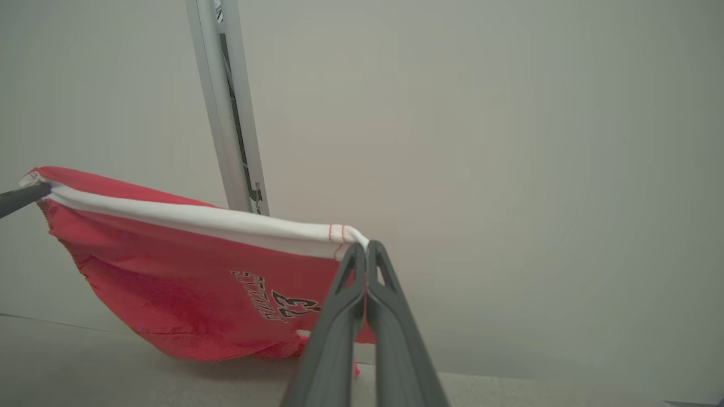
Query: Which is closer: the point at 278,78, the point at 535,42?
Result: the point at 535,42
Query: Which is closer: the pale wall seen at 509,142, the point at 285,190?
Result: the pale wall seen at 509,142
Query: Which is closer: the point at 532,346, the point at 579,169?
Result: the point at 579,169
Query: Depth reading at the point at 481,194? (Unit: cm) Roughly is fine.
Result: 39 centimeters
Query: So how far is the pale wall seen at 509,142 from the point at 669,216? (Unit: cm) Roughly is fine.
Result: 25 centimeters
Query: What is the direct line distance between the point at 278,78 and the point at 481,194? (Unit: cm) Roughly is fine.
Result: 32 centimeters
